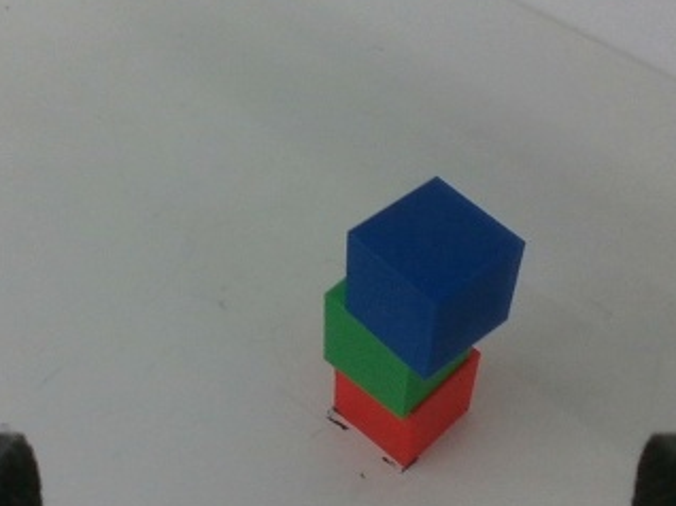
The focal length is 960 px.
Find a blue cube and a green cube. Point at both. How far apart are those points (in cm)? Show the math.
Blue cube: at (434, 254), depth ≈ 37.9 cm
Green cube: at (358, 351), depth ≈ 43.5 cm
Difference across the image ≈ 5.1 cm
Depth difference = 43.5 - 37.9 = 5.6 cm
Straight-line distance = √(difference across the image² + depth difference²) = √(5.1² + 5.6²) = 7.6 cm
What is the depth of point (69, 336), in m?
0.530
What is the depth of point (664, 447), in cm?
11.1
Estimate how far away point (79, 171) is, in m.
0.620
